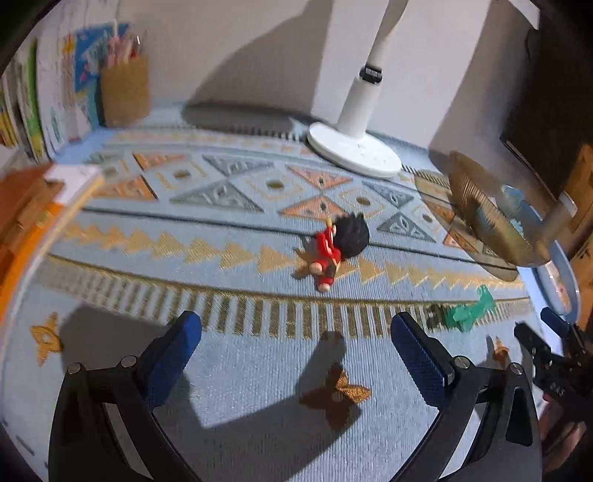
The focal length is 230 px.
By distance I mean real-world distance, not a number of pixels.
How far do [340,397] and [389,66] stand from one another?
0.47 meters

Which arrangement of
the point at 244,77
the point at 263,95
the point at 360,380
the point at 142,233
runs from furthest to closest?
the point at 263,95 → the point at 244,77 → the point at 142,233 → the point at 360,380

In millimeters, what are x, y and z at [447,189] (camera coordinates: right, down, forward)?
(301, -114, 362)

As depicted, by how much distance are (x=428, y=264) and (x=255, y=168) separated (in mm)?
212

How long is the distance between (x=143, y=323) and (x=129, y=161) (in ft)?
0.68

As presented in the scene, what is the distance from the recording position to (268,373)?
114mm

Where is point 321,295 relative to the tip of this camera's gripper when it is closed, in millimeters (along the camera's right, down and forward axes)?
(19, -1, 25)

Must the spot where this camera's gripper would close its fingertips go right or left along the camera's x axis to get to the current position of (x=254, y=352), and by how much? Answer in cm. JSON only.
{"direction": "left", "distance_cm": 2.2}

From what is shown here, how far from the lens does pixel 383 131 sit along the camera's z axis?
1.294 feet

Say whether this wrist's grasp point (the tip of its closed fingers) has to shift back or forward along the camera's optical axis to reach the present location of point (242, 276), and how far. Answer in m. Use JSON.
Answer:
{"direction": "forward", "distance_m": 0.021}

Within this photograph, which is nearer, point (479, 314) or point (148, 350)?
point (148, 350)

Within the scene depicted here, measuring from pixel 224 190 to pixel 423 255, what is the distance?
0.21 m

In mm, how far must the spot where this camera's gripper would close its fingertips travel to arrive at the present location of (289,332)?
17

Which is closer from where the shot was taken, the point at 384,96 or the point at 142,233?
the point at 142,233

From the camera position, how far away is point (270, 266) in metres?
0.16

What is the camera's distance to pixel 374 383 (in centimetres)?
11.9

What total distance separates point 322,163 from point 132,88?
0.34 m

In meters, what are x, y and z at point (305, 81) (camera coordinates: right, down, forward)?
(0.021, -0.295, 0.327)

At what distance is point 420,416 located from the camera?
0.344 ft

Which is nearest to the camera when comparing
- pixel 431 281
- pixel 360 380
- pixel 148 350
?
pixel 148 350

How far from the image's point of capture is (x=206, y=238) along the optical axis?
0.16 m

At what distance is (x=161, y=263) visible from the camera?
14.1 centimetres

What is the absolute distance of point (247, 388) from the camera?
0.345ft

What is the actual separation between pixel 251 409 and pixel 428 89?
21.00 inches

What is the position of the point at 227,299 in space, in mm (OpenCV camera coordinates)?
(-42, 33, 137)

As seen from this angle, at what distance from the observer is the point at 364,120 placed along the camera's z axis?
31.2 cm

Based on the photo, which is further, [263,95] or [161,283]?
[263,95]
